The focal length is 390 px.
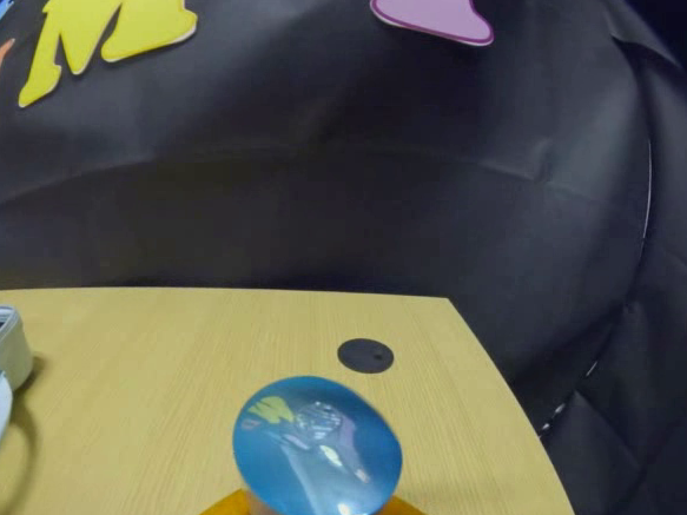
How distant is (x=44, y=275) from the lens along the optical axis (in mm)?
508

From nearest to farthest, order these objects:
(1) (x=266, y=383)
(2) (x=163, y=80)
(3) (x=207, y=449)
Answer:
(3) (x=207, y=449), (1) (x=266, y=383), (2) (x=163, y=80)

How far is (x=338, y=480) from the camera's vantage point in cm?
6.8

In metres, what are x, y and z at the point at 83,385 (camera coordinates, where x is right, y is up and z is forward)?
(-0.244, -0.122, 0.284)

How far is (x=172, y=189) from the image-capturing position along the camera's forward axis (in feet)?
1.561

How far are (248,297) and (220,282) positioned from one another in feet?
0.258

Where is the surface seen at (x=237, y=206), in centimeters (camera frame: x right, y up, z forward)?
(-13.3, 8.0, 49.2)

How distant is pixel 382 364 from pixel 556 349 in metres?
0.463

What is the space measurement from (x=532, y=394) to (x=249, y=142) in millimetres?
712

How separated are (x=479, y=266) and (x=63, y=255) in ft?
2.100

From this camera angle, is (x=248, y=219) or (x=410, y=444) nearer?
(x=410, y=444)

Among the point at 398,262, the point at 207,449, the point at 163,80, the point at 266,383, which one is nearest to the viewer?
the point at 207,449

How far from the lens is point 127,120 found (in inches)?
17.12

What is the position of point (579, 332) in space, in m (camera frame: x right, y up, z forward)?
(0.451, -0.126, 0.629)

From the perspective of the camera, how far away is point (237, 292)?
1.603 feet

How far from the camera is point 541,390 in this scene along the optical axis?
0.680 m

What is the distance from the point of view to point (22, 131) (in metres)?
0.432

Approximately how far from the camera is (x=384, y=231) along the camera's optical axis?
0.522 meters

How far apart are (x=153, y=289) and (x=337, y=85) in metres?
0.386

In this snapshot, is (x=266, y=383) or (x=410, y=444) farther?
(x=266, y=383)

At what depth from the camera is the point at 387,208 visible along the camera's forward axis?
0.508m

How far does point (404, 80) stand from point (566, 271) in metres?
0.410

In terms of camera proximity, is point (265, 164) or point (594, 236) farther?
point (594, 236)
